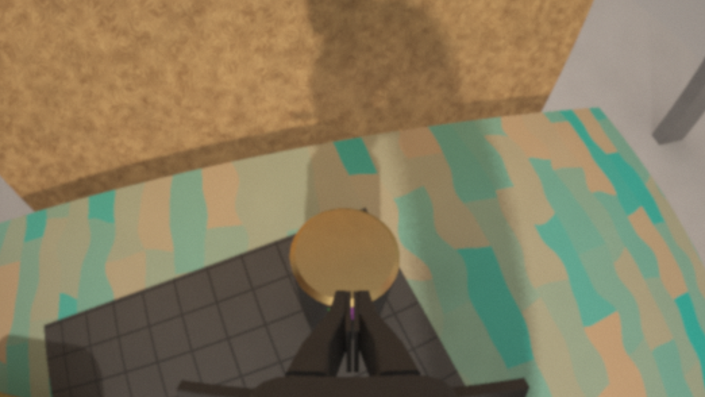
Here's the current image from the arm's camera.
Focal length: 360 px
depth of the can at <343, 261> 0.231 meters
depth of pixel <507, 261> 0.356 meters
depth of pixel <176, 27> 0.367 meters
